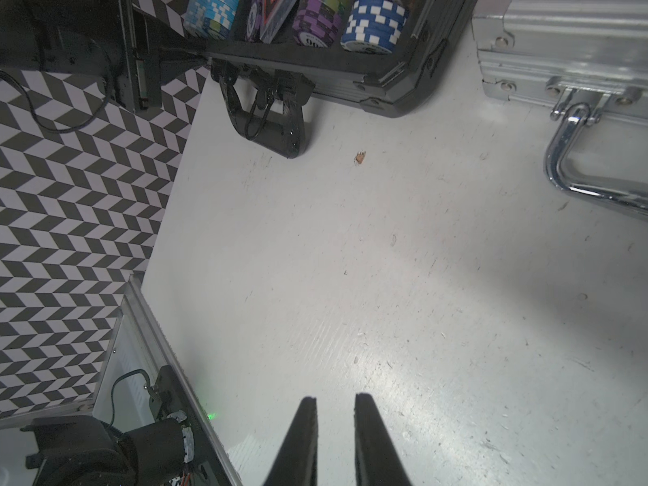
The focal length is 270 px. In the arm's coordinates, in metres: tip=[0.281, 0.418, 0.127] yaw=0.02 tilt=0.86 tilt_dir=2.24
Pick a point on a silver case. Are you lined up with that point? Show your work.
Silver case: pixel (583, 41)
Where the gripper would land if lowered straight down: (413, 356)
Offset right in the image ≈ 0.092 m
Offset up in the image ≈ 0.131 m
Image right, in the arm's axes = (cos(yaw), sin(yaw)) = (cos(0.02), sin(0.02)) = (1.000, 0.020)
Image up, in the arm's axes = (-sin(yaw), cos(yaw)) = (-0.020, 1.000)
Move = offset right × image right + offset up × image up = 0.092 × (1.000, 0.020) + 0.131 × (-0.020, 1.000) = (0.089, 0.133) m
New position = tip + move = (0.281, 0.418) + (0.089, 0.133) = (0.370, 0.551) m
Distance to move = √(0.089² + 0.133²) = 0.160 m
Lined up (within 0.02 m)? 0.160 ≥ 0.02, so no
